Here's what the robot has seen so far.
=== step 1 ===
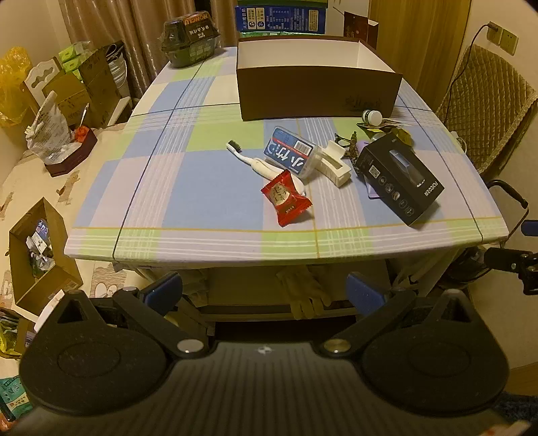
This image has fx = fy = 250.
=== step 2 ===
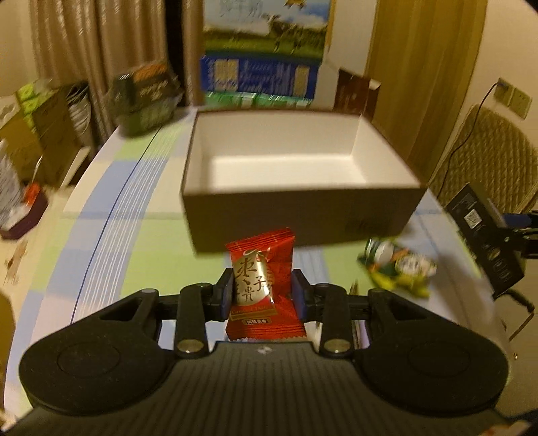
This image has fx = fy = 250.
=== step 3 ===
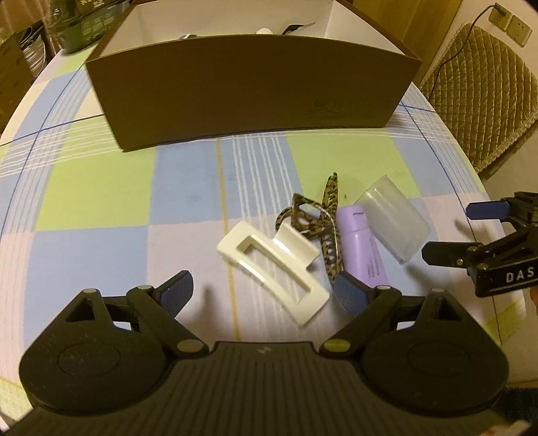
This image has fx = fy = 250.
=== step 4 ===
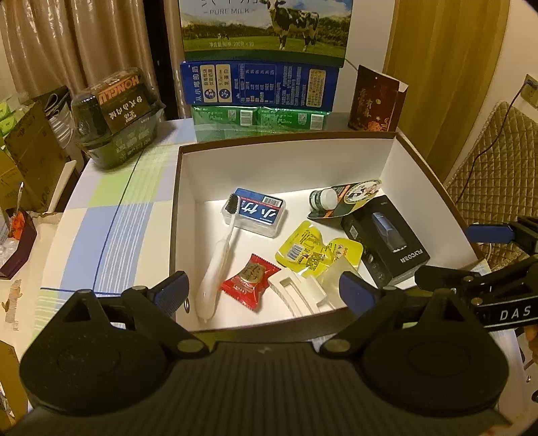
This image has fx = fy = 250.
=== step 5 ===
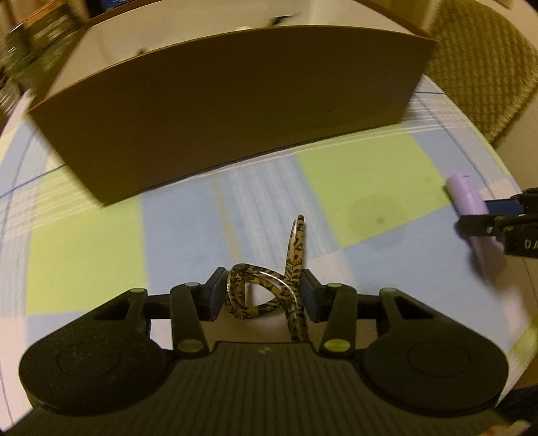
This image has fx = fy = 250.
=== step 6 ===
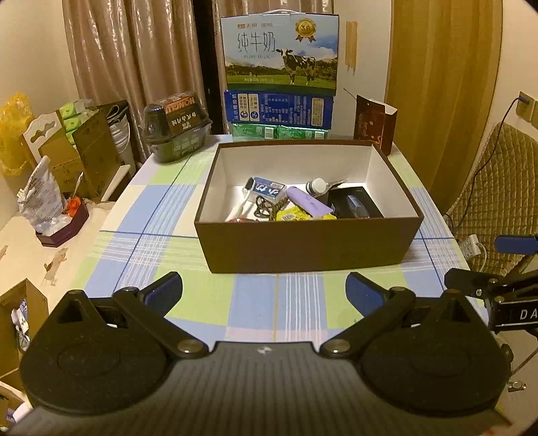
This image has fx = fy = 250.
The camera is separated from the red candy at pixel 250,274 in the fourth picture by 280 mm.
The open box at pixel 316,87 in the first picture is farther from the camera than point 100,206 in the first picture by 63 mm.
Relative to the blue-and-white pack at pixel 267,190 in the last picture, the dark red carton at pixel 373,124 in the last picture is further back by 81 mm.
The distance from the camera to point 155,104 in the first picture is 527 mm.
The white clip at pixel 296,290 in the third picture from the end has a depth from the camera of 287 mm.
